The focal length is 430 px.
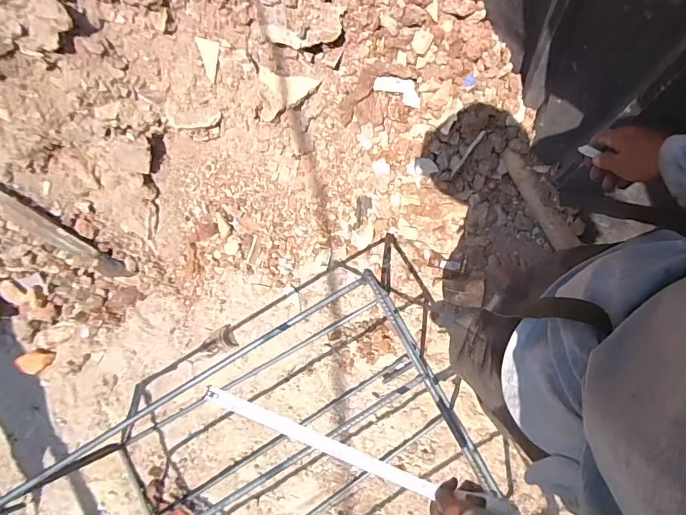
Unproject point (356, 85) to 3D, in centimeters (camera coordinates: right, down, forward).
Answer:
(3.7, -41.4, 103.8)

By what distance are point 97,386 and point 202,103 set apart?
821mm

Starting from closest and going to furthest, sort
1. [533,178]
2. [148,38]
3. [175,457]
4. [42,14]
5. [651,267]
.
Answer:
[651,267] → [42,14] → [148,38] → [533,178] → [175,457]

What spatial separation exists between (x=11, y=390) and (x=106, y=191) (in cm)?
61.1

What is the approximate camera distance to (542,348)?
426 millimetres

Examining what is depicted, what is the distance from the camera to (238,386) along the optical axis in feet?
4.011

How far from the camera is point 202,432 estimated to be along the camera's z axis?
121.0 cm

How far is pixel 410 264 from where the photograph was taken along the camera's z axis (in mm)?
1196

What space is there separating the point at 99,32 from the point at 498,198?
99.6 cm

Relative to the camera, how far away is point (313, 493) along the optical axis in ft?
3.789

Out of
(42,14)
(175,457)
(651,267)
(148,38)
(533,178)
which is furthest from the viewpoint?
(175,457)

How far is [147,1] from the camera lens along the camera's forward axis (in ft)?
2.945

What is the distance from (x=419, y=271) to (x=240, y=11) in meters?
0.748

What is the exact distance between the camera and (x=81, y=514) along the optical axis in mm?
1201

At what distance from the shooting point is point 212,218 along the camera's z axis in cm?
121.9

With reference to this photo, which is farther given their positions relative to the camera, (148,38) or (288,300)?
(288,300)

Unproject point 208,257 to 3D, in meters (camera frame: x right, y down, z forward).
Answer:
(-0.374, -0.001, 1.259)

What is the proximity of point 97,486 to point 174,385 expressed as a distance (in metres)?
0.306

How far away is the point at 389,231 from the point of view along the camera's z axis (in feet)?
3.932

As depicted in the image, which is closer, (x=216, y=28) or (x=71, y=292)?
(x=216, y=28)

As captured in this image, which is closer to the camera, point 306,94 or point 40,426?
point 306,94

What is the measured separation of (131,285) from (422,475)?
0.954 metres

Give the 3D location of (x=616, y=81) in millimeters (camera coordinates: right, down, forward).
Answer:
(478, -308, 711)
